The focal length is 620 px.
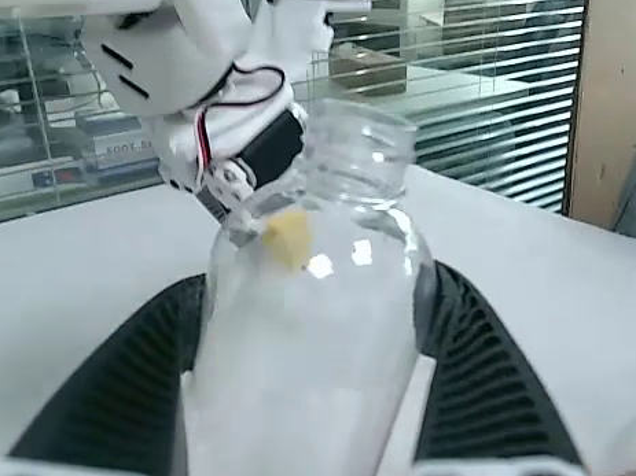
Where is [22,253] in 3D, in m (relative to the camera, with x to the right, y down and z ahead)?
(-0.273, 0.014, 0.576)

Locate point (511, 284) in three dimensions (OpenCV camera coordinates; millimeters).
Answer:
(162, 39, 522)

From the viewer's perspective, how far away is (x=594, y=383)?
1.318 feet

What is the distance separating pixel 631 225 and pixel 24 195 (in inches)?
25.96

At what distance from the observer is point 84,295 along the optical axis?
0.493m

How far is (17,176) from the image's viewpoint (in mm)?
715

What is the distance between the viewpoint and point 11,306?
0.481m

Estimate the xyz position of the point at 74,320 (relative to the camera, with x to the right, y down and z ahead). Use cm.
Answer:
(-17.9, 6.0, 45.9)

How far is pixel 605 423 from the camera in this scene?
1.207ft

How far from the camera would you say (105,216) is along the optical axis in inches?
26.05

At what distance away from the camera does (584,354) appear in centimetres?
42.9

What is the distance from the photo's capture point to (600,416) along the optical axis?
0.374m

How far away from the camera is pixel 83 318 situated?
1.507 ft

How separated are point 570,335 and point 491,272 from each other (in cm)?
10.7
